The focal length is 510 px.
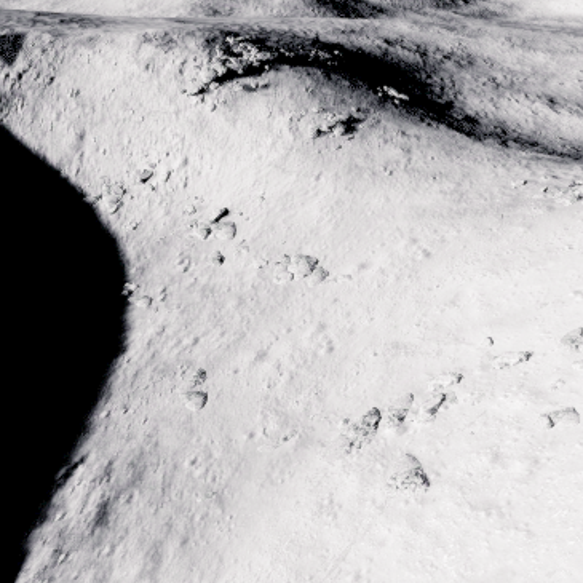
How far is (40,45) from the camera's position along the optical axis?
5442cm

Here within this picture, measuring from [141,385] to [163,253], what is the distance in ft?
47.9

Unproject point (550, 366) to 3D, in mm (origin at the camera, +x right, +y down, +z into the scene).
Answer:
(7628, 2198, 14141)

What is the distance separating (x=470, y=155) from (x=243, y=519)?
33.3 meters

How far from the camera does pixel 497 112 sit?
54448 mm

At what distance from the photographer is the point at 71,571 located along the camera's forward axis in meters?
16.1

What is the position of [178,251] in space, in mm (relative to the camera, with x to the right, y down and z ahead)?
(-7956, -2867, 38398)

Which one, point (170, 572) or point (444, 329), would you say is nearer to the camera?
point (170, 572)

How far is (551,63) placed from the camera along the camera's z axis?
244 feet

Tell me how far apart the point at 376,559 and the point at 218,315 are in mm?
20939

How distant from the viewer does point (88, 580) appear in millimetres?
15551

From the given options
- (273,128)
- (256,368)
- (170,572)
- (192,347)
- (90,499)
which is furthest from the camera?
(273,128)

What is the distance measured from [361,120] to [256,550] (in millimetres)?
39918

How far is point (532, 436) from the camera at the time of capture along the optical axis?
1185 cm

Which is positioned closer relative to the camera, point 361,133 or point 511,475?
point 511,475

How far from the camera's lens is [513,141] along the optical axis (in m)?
44.3

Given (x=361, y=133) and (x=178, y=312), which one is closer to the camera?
(x=178, y=312)

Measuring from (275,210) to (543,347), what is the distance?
26502 mm

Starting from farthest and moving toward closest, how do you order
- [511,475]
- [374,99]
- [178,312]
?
1. [374,99]
2. [178,312]
3. [511,475]

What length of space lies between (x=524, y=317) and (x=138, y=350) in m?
20.7

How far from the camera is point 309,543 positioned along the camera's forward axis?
512 inches

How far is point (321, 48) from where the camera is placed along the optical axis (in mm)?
61674

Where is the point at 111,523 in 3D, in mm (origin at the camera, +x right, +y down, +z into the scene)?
(-5907, 7733, 17744)
